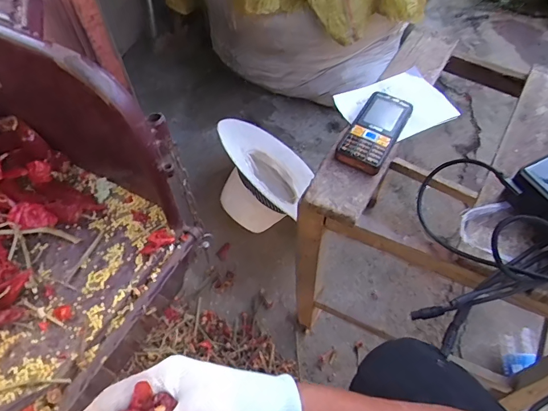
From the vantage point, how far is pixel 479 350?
0.767 metres

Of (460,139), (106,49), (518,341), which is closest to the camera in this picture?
(106,49)

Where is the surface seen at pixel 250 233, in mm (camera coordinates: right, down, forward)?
(-54, 63, 930)

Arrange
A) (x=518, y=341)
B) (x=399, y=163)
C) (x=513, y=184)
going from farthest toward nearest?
(x=399, y=163)
(x=518, y=341)
(x=513, y=184)

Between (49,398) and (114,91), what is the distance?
0.298 m

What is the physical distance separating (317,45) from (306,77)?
0.137m

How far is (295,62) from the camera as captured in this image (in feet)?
3.463

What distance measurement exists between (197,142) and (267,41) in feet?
1.040

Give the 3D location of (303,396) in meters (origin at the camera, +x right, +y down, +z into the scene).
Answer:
(0.020, 0.128, 0.273)

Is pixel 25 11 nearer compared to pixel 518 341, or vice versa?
pixel 25 11

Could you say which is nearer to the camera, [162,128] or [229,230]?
[162,128]

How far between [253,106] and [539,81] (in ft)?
2.563

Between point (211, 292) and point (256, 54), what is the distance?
620mm

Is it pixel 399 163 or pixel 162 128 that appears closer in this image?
pixel 162 128

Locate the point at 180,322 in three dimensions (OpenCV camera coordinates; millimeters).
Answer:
(-185, 231, 805)

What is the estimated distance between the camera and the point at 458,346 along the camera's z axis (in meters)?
0.779

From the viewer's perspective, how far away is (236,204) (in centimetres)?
87.3

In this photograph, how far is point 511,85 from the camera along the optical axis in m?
0.566

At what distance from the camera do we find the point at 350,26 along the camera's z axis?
901 millimetres

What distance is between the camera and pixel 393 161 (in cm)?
86.5

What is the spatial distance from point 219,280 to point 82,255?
0.417 m

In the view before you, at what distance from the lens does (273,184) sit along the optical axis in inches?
36.54

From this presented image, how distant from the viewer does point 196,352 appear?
0.741 m
